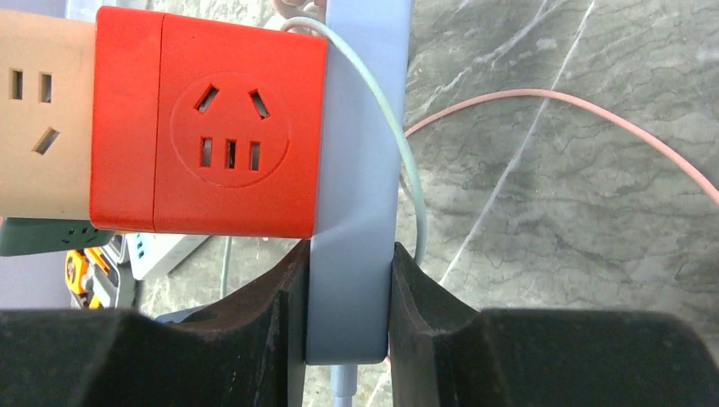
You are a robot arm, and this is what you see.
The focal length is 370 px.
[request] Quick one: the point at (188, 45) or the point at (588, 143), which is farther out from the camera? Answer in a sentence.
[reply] Of the point at (588, 143) and the point at (188, 45), the camera is farther from the point at (588, 143).
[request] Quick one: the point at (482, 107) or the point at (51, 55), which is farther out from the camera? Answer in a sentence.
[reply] Of the point at (51, 55) and the point at (482, 107), the camera is farther from the point at (482, 107).
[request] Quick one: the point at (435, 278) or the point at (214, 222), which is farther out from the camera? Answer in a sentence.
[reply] Of the point at (214, 222) and the point at (435, 278), the camera is farther from the point at (435, 278).
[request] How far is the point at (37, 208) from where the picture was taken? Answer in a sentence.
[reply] From the lens, the point at (37, 208) is about 9.8 cm away.
